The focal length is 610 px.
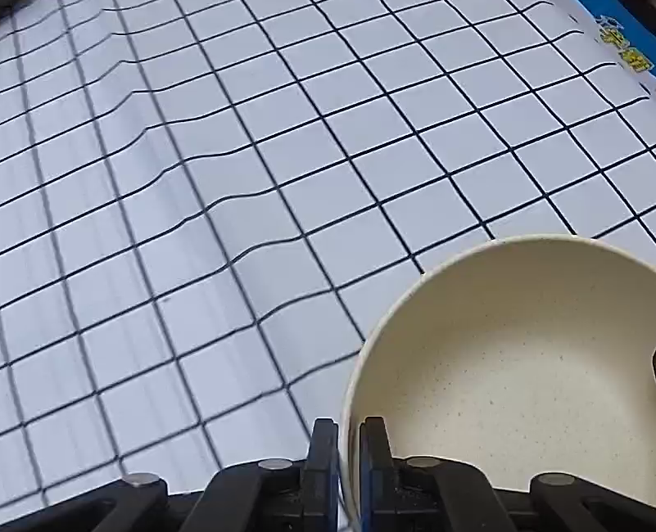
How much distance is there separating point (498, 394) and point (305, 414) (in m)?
0.14

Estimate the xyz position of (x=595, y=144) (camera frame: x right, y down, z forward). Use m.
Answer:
(0.175, -0.081, 0.371)

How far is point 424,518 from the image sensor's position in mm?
95

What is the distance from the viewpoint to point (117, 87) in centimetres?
40.3

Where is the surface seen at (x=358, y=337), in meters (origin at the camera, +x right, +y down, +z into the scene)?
(0.015, 0.037, 0.312)

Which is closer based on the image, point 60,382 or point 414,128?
point 60,382

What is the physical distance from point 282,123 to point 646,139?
0.808 feet

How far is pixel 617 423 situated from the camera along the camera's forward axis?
0.572 feet

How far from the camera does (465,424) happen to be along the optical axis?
176 millimetres

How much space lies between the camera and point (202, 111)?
0.39 m

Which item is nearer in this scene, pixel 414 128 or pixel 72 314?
pixel 72 314

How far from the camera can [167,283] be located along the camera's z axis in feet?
1.09

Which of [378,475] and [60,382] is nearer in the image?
[378,475]

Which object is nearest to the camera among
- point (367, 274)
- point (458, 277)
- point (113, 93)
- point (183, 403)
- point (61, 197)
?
point (458, 277)

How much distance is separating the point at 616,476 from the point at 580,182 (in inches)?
9.14

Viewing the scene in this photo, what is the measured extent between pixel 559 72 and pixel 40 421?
40.3 centimetres

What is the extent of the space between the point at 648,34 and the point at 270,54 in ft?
2.43

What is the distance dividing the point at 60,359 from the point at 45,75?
239mm

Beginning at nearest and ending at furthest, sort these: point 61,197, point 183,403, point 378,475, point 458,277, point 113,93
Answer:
point 378,475 → point 458,277 → point 183,403 → point 61,197 → point 113,93

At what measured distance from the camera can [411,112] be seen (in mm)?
386

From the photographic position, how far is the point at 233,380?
30.4 cm

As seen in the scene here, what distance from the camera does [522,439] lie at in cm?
17.5

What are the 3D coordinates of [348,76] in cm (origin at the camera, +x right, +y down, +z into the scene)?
(1.3, -12.9, 40.4)
